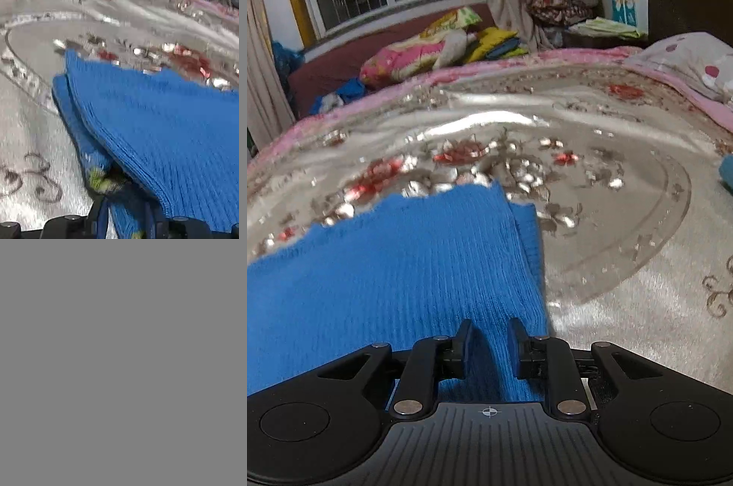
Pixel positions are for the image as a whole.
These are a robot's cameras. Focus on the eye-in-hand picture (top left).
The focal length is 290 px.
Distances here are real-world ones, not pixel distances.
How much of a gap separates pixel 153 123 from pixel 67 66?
0.317 feet

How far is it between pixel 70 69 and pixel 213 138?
0.466 feet

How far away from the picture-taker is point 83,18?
1.497 feet

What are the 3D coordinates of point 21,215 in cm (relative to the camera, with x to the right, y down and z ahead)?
(-5.5, 5.3, 15.2)

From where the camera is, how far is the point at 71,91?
23.7cm

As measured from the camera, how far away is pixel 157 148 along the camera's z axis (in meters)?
0.21

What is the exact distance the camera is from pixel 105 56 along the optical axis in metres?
0.37

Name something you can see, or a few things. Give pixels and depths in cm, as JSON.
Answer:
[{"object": "blue knit garment", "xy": [203, 146], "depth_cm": 23.2}]

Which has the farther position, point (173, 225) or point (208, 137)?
point (208, 137)

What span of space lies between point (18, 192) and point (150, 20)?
0.48 m

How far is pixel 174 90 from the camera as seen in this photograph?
0.31 meters

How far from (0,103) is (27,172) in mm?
75

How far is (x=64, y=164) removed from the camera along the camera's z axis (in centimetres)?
19.6

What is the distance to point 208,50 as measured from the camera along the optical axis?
0.54 metres

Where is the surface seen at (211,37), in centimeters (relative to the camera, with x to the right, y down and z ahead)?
(20.2, -18.4, 61.1)

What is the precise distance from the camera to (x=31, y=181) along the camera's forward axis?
173mm

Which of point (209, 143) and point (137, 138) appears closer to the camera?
point (137, 138)

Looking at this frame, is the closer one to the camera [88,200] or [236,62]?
[88,200]
